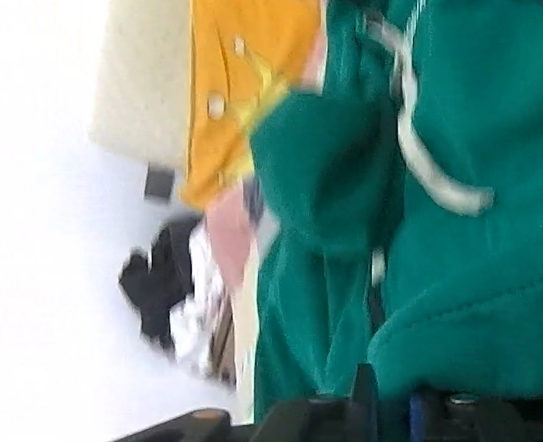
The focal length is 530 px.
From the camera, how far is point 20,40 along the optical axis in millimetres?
1348

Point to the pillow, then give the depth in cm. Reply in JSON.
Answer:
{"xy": [242, 79], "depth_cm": 114.0}

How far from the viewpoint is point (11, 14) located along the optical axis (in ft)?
4.264

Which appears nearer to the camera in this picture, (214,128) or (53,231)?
(214,128)

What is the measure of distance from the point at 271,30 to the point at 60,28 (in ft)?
2.178

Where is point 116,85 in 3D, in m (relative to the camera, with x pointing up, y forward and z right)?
(0.364, 1.371, -0.434)

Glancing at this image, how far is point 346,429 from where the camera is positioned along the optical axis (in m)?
0.092

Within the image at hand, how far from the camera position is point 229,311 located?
144.4cm

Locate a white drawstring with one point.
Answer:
(427, 164)

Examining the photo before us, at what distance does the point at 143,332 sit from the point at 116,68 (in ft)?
2.583

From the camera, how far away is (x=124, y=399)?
147.8cm

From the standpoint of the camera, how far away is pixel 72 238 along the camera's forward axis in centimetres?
178.6

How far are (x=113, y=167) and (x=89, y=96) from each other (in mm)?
284

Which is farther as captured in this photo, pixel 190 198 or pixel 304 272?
pixel 190 198

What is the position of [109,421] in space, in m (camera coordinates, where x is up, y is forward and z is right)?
(-0.563, 1.415, -0.493)

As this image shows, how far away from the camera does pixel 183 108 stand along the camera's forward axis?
1392mm

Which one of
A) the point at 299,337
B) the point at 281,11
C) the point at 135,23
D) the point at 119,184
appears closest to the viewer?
the point at 299,337

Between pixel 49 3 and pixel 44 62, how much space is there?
7.08 inches

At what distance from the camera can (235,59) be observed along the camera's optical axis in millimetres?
1130
